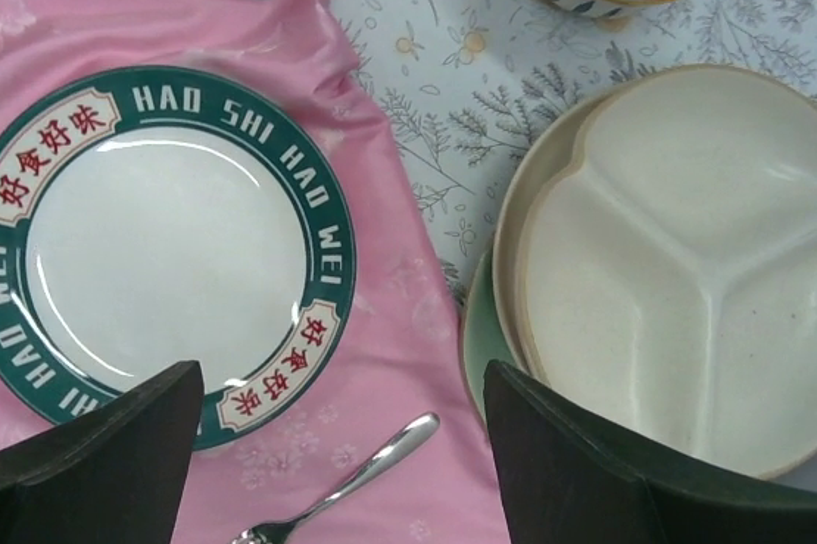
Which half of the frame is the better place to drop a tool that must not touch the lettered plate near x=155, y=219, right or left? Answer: right
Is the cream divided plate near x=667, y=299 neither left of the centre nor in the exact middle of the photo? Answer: yes
